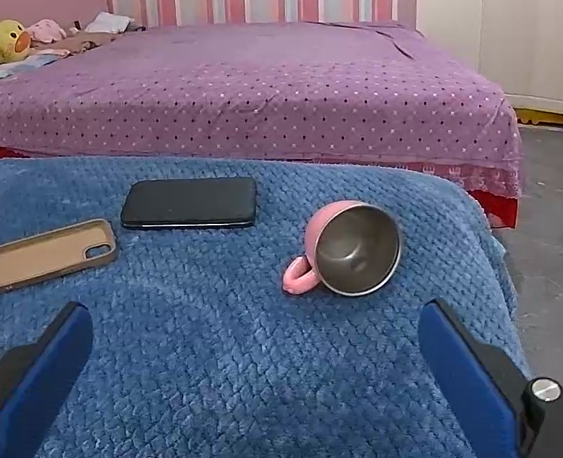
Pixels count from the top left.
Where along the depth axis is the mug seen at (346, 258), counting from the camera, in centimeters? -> It's 37.6 centimeters away.
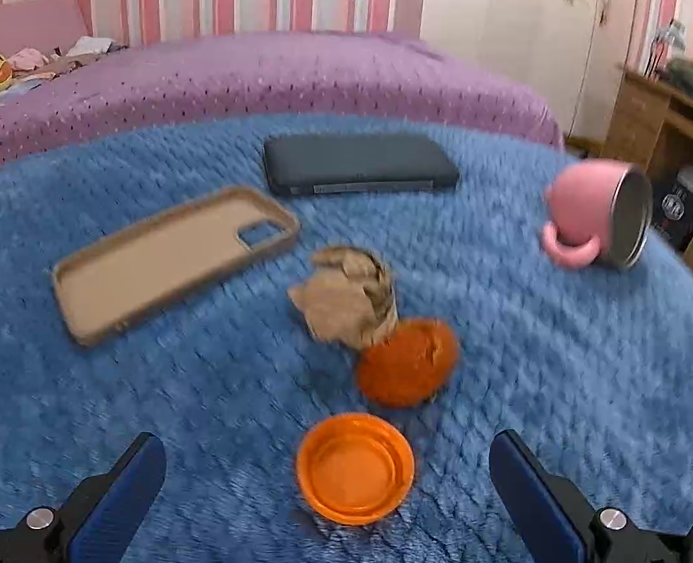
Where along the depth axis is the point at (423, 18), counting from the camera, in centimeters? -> It's 188.4 centimeters away.
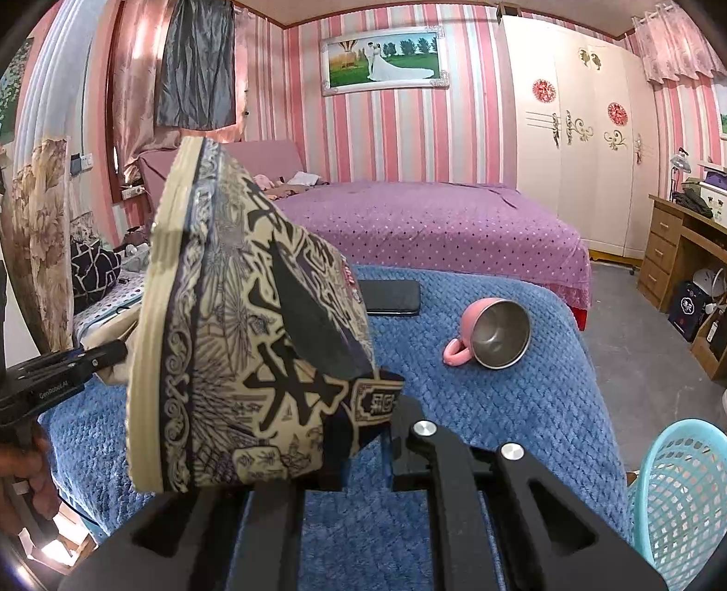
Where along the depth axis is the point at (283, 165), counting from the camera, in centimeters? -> It's 261.9 centimeters away.
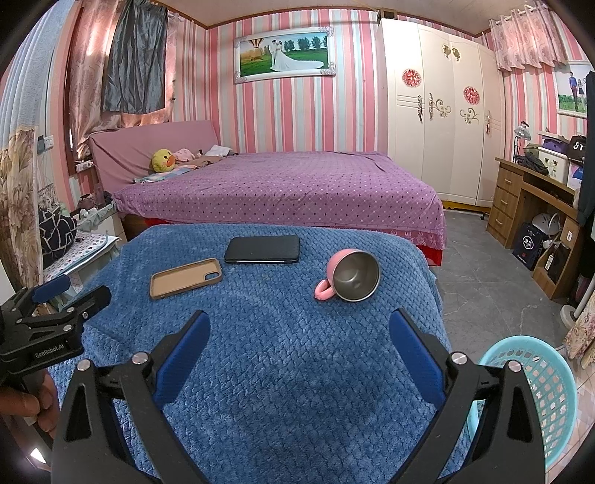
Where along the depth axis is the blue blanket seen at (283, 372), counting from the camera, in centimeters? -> It's 24.4 centimeters away.
